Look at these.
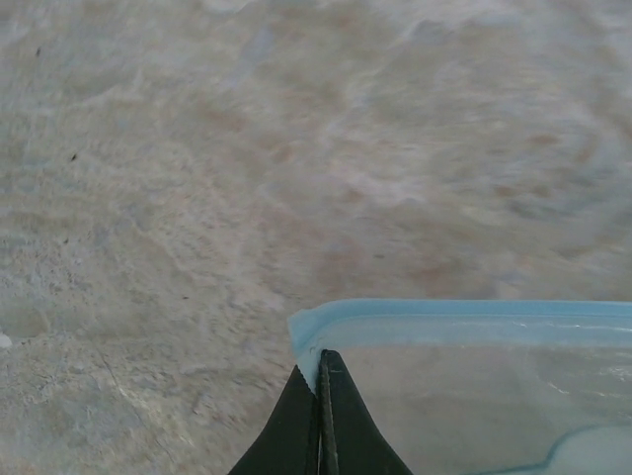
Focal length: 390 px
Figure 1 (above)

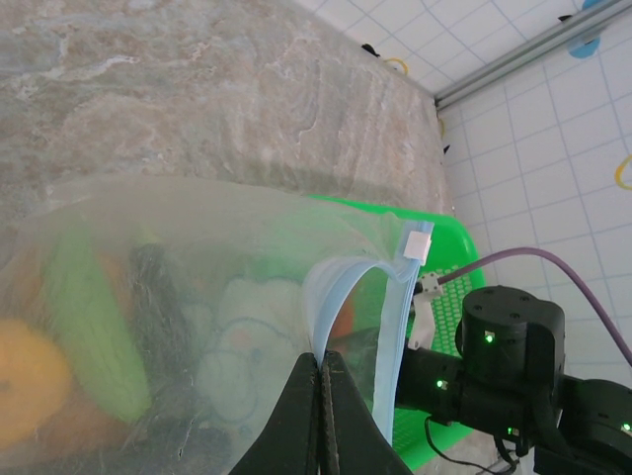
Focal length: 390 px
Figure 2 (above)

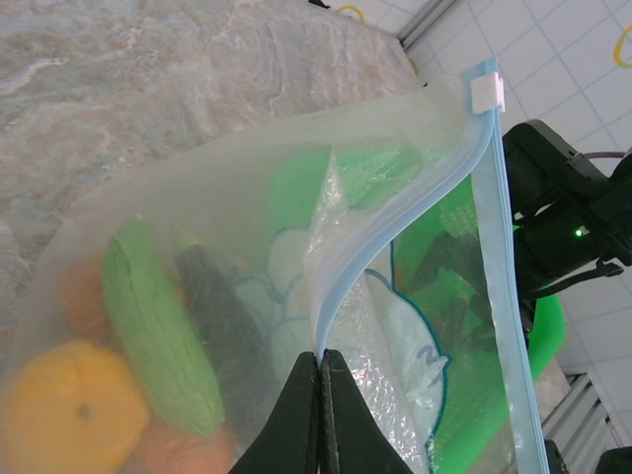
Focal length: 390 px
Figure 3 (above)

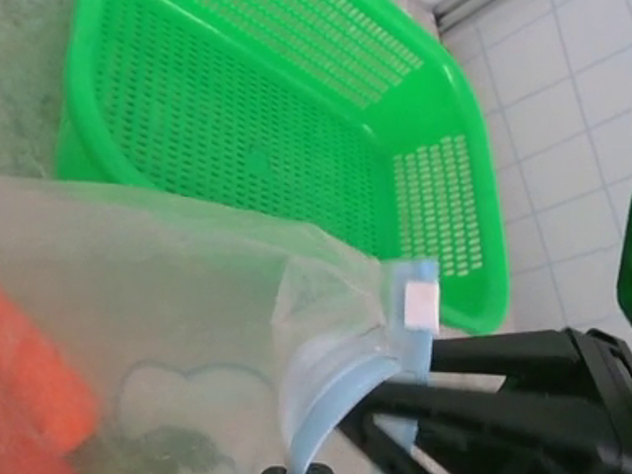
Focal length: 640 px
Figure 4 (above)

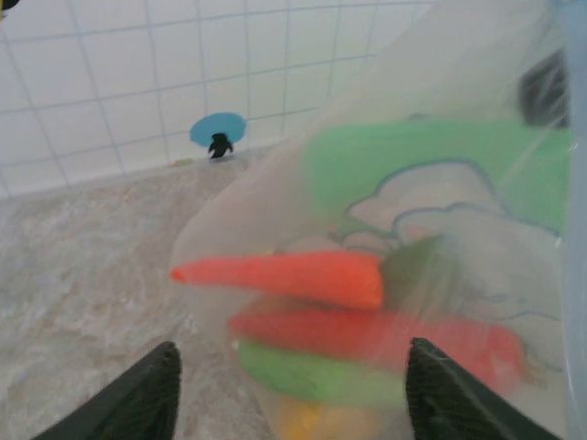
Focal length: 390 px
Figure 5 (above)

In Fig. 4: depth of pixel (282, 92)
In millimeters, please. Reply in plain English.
Looking through the camera, pixel (282, 92) is about 548 millimeters away.
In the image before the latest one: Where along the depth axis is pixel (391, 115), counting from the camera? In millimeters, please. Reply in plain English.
Pixel (391, 115) sits 612 millimeters from the camera.
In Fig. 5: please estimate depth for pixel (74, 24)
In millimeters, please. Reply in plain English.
The camera is separated from pixel (74, 24) by 450 millimeters.
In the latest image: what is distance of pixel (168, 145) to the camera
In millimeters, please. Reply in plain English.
Measured from the camera, pixel (168, 145) is 595 millimeters away.
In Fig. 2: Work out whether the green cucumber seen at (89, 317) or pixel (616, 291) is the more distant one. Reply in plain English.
Between the green cucumber seen at (89, 317) and pixel (616, 291), the object deeper in the scene is pixel (616, 291).
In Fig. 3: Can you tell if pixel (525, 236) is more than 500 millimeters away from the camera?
no
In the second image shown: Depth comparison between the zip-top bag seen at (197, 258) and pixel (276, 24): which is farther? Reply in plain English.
Between the zip-top bag seen at (197, 258) and pixel (276, 24), the object deeper in the scene is pixel (276, 24).
